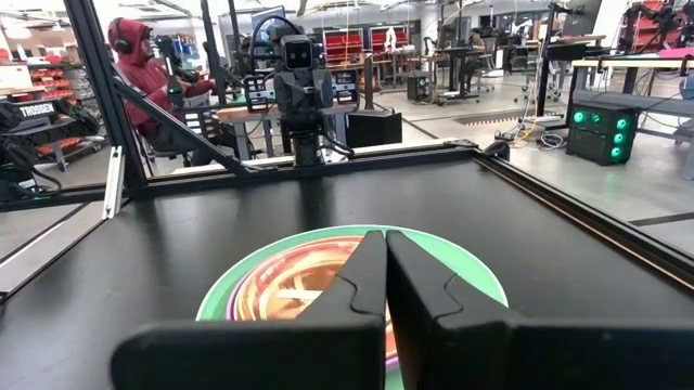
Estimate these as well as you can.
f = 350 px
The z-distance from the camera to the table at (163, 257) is 19.0 inches.
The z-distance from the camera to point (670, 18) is 114.5 inches.
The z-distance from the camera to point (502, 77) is 209.0 inches.
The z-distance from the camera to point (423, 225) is 20.0 inches.
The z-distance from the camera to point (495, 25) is 189.8 inches.
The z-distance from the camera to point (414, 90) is 207.2 inches.
